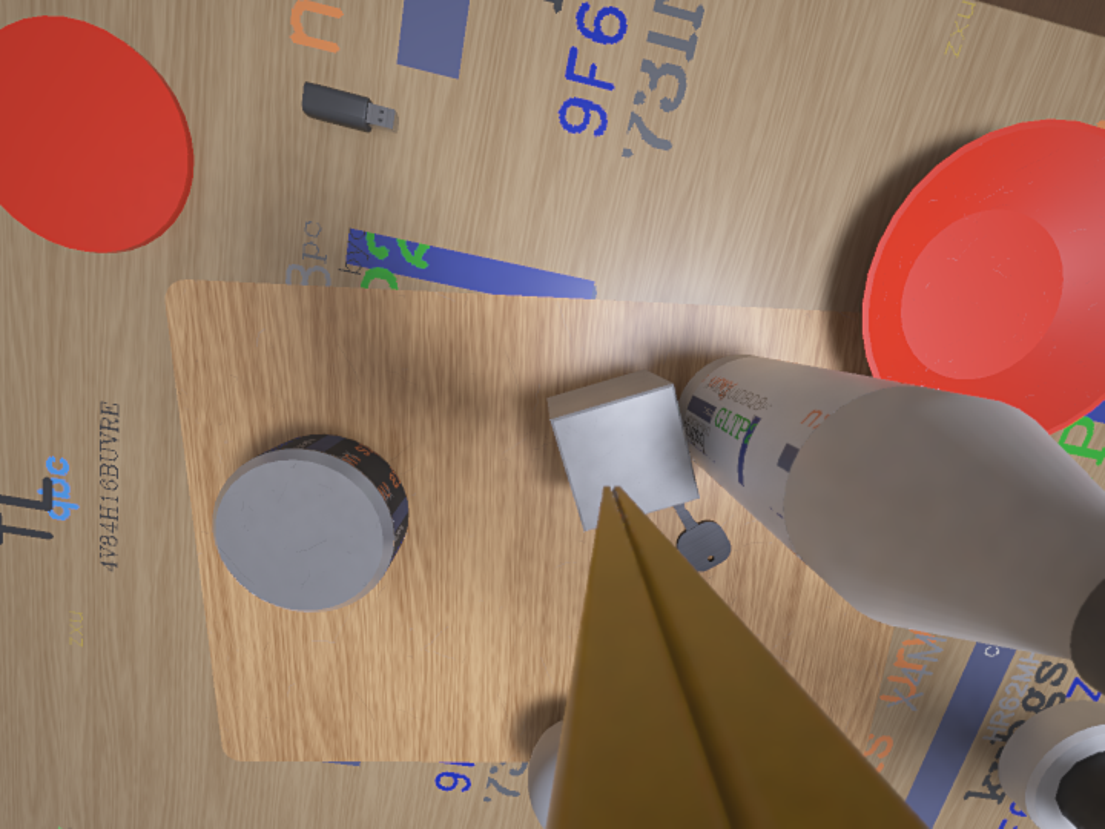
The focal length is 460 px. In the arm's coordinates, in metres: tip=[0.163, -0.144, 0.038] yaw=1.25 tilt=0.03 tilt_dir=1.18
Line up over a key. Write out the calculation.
Key: pixel (702, 541)
Spot straight below the gripper: (589, 455)
Gap right in the picture ~ 0.071 m
Gap up in the picture ~ -0.066 m
Picture right, in the arm's axes = (cos(yaw), sin(yaw)) = (cos(1.25), sin(1.25)) = (0.315, 0.949)
Picture up, in the arm's axes = (-sin(yaw), cos(yaw)) = (-0.949, 0.315)
Move = gap right * picture right + gap up * picture up = 0.071 * (0.315, 0.949) + (-0.066) * (-0.949, 0.315) = (0.085, 0.047) m
Target = tip + move = (0.163, -0.144) + (0.085, 0.047) = (0.248, -0.097) m
Length of the move = sqrt(0.085**2 + 0.047**2) = 0.097 m
Lined up before moving (within 0.02 m)? 0.097 >= 0.02, so no
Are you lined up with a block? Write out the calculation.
Block: pixel (623, 444)
Spot straight below the gripper: (589, 455)
Gap right in the picture ~ 0.014 m
Gap up in the picture ~ 0.005 m
Picture right, in the arm's axes = (cos(yaw), sin(yaw)) = (cos(1.25), sin(1.25)) = (0.315, 0.949)
Picture up, in the arm's axes = (-sin(yaw), cos(yaw)) = (-0.949, 0.315)
Move = gap right * picture right + gap up * picture up = 0.014 * (0.315, 0.949) + 0.005 * (-0.949, 0.315) = (0.000, 0.015) m
Target = tip + move = (0.163, -0.144) + (0.000, 0.015) = (0.163, -0.129) m
Length of the move = sqrt(0.000**2 + 0.015**2) = 0.015 m
Lined up (within 0.02 m)? 0.015 < 0.02, so yes
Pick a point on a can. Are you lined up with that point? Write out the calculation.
Can: pixel (310, 522)
Spot straight below the gripper: (589, 455)
Gap right in the picture ~ -0.127 m
Gap up in the picture ~ -0.039 m
Picture right, in the arm's axes = (cos(yaw), sin(yaw)) = (cos(1.25), sin(1.25)) = (0.315, 0.949)
Picture up, in the arm's axes = (-sin(yaw), cos(yaw)) = (-0.949, 0.315)
Move = gap right * picture right + gap up * picture up = -0.127 * (0.315, 0.949) + (-0.039) * (-0.949, 0.315) = (-0.003, -0.133) m
Target = tip + move = (0.163, -0.144) + (-0.003, -0.133) = (0.160, -0.277) m
Length of the move = sqrt((-0.003)**2 + (-0.133)**2) = 0.133 m
Lined up (within 0.02 m)? 0.133 >= 0.02, so no
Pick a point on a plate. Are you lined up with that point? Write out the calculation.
Plate: pixel (999, 275)
Spot straight below the gripper: (589, 455)
Gap right in the picture ~ 0.212 m
Gap up in the picture ~ 0.081 m
Picture right, in the arm's axes = (cos(yaw), sin(yaw)) = (cos(1.25), sin(1.25)) = (0.315, 0.949)
Picture up, in the arm's axes = (-sin(yaw), cos(yaw)) = (-0.949, 0.315)
Move = gap right * picture right + gap up * picture up = 0.212 * (0.315, 0.949) + 0.081 * (-0.949, 0.315) = (-0.010, 0.227) m
Target = tip + move = (0.163, -0.144) + (-0.010, 0.227) = (0.153, 0.083) m
Length of the move = sqrt((-0.010)**2 + 0.227**2) = 0.227 m
Lined up (within 0.02 m)? 0.227 >= 0.02, so no
